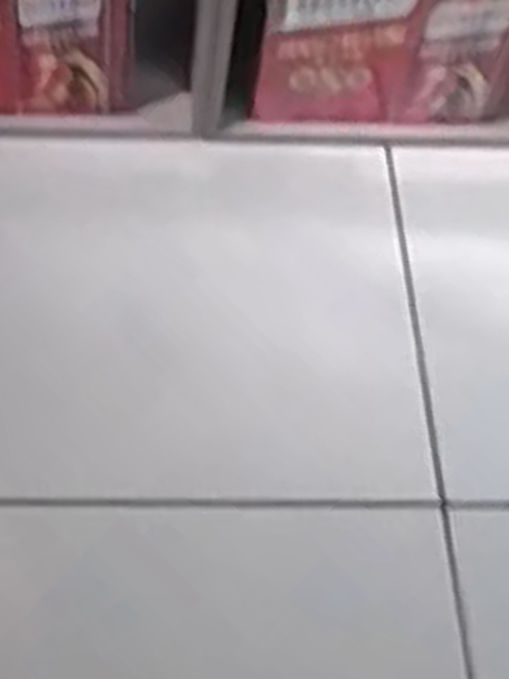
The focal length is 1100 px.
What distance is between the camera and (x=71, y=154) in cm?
112.8

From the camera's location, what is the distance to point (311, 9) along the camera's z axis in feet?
3.45

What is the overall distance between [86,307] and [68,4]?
285 mm

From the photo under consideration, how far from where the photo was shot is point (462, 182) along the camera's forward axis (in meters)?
1.18

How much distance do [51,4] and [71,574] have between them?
0.52 m

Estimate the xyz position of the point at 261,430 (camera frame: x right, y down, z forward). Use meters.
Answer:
(0.007, 0.088, 1.060)

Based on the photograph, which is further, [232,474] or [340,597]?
[232,474]

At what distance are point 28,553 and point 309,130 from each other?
0.53 m

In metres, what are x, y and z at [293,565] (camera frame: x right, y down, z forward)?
(0.033, 0.192, 0.932)

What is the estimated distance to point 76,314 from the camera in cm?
111.5

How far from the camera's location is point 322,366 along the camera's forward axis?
1.07 metres

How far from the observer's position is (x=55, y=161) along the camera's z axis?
1126 millimetres

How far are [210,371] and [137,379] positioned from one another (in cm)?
7.5

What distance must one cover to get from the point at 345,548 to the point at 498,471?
229mm

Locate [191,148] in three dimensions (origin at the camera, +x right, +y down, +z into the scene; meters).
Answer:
(-0.066, -0.192, 1.144)

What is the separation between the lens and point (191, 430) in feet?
3.53

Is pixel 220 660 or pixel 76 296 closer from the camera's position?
pixel 220 660

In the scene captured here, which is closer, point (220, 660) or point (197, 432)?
point (220, 660)

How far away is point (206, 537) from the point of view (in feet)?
3.07

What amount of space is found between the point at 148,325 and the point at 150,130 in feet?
0.66

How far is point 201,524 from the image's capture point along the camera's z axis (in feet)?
3.07
